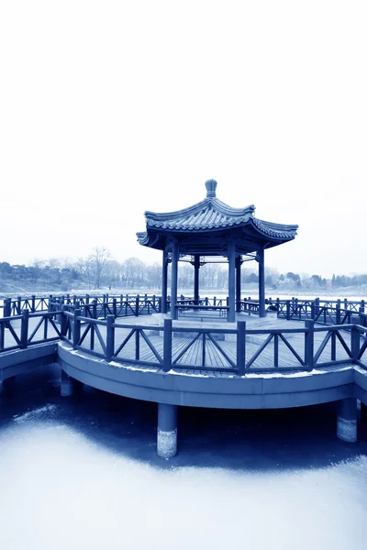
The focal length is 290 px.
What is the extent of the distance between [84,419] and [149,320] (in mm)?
5255

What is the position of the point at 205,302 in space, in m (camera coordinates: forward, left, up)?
(14.77, -1.16, -1.45)

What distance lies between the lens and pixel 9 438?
594cm

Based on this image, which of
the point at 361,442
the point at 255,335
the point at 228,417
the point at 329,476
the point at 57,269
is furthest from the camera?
the point at 57,269

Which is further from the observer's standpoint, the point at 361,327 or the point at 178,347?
the point at 178,347

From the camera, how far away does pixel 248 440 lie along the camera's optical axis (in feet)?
19.5

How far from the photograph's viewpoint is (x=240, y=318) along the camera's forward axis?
32.6 ft

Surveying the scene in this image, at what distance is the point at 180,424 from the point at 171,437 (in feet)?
4.08

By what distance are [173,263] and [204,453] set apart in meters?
5.14

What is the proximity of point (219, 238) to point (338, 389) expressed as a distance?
194 inches

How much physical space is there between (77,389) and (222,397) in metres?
5.15

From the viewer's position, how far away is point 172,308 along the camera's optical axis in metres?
8.81

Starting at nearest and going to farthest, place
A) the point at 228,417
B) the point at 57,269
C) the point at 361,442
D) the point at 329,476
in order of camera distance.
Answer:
the point at 329,476 < the point at 361,442 < the point at 228,417 < the point at 57,269

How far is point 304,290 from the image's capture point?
62.3 m

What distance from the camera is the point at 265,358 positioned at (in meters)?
6.38

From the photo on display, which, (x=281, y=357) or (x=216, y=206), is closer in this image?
(x=281, y=357)

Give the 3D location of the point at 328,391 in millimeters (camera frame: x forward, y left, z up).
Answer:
(5461, -2785, -2240)

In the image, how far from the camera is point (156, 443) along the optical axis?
19.2ft

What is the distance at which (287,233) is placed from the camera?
9.93 metres

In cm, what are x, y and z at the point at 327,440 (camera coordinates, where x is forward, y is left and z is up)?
(590, -297, -343)

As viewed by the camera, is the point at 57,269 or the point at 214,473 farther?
the point at 57,269

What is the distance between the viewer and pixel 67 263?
256 ft

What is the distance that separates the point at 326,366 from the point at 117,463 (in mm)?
4348
